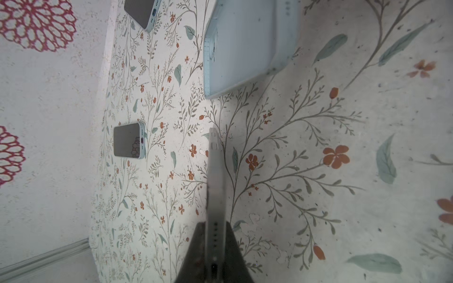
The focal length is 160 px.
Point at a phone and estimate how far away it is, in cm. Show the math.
Pixel: (129, 147)
Edges: (129, 124), (129, 157)
Size in the image = 157 - 124 = 33 px
Physical size ≈ 7.1 cm
Distance from the camera = focal length * physical size / size in the image = 160 * 7.1 / 33 = 34.4 cm
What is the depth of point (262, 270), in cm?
16.7
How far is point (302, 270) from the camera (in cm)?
14.3
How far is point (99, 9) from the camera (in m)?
0.46
